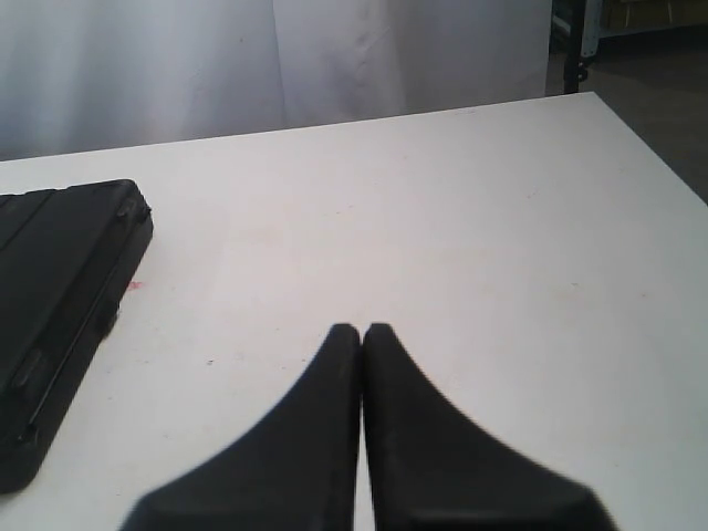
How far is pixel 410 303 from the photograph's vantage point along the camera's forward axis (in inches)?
15.60

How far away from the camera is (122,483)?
30.3 centimetres

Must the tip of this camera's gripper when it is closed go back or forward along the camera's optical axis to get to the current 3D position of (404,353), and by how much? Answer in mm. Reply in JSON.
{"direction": "back", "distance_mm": 21}

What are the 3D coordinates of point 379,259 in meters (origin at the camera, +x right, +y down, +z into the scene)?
(0.022, 0.013, 0.443)

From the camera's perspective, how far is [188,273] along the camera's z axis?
0.457 m

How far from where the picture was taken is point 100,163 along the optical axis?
2.166ft

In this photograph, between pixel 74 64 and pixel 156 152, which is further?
pixel 74 64

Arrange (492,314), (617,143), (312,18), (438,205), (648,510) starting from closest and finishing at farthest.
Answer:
(648,510) < (492,314) < (438,205) < (617,143) < (312,18)

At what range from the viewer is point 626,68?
2.666m

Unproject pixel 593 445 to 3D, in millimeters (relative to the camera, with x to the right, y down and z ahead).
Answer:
(127, 106, 290)

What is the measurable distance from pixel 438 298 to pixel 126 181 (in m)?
0.288

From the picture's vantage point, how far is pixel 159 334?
39.9cm

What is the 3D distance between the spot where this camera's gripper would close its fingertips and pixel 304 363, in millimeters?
247

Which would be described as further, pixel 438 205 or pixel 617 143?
pixel 617 143

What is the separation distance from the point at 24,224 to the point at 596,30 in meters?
2.876

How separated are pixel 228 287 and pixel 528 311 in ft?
0.749

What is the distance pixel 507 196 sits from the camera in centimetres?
49.8

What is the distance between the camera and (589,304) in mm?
375

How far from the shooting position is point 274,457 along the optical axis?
2.62 inches

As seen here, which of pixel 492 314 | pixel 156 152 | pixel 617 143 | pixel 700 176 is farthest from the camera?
pixel 700 176

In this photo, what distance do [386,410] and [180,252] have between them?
433 mm

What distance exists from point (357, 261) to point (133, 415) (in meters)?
0.197

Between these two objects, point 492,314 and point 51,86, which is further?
point 51,86

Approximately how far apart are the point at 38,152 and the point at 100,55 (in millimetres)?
199

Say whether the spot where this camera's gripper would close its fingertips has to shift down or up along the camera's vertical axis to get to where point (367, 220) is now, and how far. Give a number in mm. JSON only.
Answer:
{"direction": "up", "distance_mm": 54}

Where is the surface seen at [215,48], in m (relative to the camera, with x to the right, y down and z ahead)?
(-0.199, -0.283, 0.793)

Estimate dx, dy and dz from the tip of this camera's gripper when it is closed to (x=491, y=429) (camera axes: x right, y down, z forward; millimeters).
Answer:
(76, 70, 184)
